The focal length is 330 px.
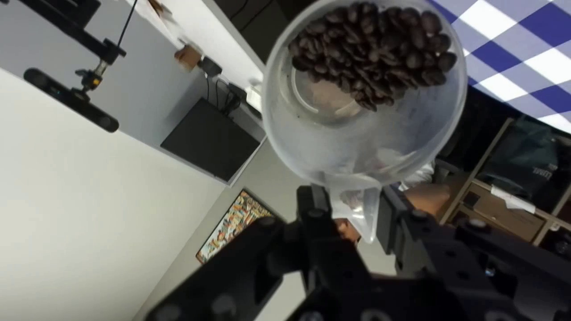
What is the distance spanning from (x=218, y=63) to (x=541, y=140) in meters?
1.568

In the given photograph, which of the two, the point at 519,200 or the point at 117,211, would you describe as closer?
the point at 519,200

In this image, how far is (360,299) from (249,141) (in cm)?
195.9

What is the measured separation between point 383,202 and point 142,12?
1.350m

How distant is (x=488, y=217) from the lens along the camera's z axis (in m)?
1.485

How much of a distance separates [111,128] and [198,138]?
1.107 metres

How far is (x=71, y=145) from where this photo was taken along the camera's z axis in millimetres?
1451

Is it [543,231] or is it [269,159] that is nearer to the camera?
[543,231]

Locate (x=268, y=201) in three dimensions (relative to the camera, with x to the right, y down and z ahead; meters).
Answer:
(-0.126, 0.305, 2.460)

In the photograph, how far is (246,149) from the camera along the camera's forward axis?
205.4 cm

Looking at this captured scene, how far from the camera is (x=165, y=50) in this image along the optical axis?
141.4 centimetres

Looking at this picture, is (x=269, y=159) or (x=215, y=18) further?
(x=269, y=159)

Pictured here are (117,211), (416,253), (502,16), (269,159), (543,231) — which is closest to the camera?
(416,253)

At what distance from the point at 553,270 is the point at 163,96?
1608 millimetres

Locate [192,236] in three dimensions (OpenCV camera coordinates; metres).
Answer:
(-0.719, 0.585, 2.542)

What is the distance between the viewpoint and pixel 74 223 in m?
1.716

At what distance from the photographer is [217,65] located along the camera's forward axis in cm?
142.2

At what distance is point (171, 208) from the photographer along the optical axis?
218.5 centimetres

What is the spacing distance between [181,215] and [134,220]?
352 millimetres

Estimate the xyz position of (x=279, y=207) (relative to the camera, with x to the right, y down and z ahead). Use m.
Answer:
(-0.038, 0.346, 2.415)

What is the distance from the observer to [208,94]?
171.7cm

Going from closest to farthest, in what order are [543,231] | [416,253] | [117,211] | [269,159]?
[416,253]
[543,231]
[117,211]
[269,159]

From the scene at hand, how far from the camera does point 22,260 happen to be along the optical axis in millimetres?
1645
